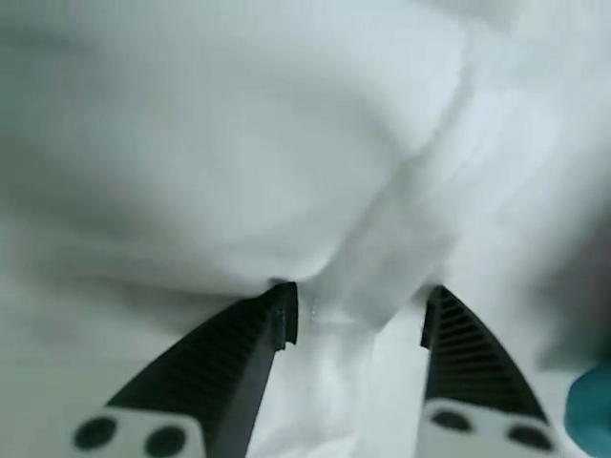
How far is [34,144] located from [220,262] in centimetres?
5.0

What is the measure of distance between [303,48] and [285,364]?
0.102 metres

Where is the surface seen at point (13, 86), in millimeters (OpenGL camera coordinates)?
(-61, 29, -86)

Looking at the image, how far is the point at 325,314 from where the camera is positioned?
0.131 m

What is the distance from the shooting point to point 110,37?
80mm

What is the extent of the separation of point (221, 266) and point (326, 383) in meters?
0.063

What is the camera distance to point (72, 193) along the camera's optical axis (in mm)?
103

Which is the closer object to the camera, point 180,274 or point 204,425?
point 204,425

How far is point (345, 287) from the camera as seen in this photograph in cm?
12.6

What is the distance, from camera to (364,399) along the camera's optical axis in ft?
0.528

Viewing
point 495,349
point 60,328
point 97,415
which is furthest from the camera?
point 60,328

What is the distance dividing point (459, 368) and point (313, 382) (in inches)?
2.79

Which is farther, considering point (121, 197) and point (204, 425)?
point (121, 197)

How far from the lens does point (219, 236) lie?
109 mm

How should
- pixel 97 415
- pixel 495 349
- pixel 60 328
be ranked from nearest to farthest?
pixel 97 415 → pixel 495 349 → pixel 60 328

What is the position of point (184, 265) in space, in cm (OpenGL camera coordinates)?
(-3.5, -1.0, -11.6)

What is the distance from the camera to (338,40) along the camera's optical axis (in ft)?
0.261

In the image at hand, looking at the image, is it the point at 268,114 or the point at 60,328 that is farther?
the point at 60,328

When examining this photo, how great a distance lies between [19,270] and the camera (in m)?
0.120

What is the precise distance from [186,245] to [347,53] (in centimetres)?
6.2

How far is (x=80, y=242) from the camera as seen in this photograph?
0.370 feet

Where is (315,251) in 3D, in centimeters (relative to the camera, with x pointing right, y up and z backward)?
(0.0, -0.6, -11.6)

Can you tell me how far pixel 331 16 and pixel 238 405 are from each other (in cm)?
7.8
